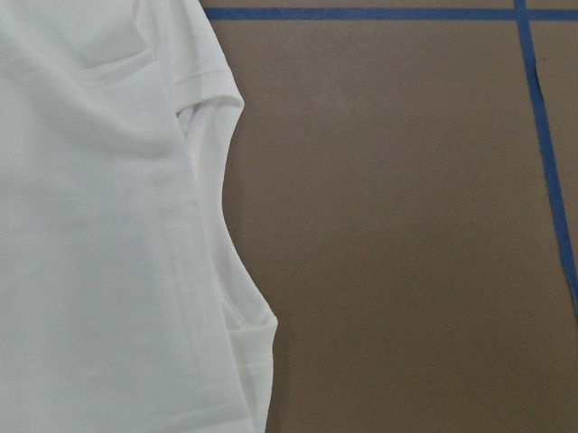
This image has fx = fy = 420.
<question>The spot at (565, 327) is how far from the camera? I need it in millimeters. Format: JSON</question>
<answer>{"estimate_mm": 270}</answer>
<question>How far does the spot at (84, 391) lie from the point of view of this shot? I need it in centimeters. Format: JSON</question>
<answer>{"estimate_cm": 24}</answer>
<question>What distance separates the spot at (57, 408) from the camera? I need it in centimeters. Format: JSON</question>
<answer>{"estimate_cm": 23}</answer>
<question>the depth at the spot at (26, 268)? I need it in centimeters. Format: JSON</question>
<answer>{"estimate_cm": 25}</answer>
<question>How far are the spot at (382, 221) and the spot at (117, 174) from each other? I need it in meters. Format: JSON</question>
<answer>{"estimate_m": 0.17}</answer>
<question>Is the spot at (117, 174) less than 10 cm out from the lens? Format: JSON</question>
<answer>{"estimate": false}</answer>
